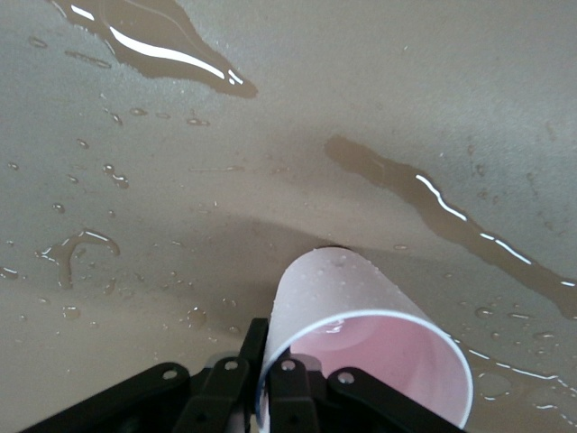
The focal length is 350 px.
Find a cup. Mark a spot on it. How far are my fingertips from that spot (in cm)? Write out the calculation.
Where the fingertips would meet: at (269, 352), depth ≈ 16.4 cm
Cup: at (339, 313), depth ≈ 11.9 cm
Forward = object depth − fingertip depth = 11.9 − 16.4 = -4.5 cm
Right of the fingertips ≈ 2.7 cm
Down from the fingertips ≈ -3.1 cm
Straight-line distance = √(forward² + right² + down²) = √((-4.5)² + 2.7² + (-3.1)²) = 6.1 cm
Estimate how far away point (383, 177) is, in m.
0.181
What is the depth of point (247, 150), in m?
0.181
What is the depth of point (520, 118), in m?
0.170
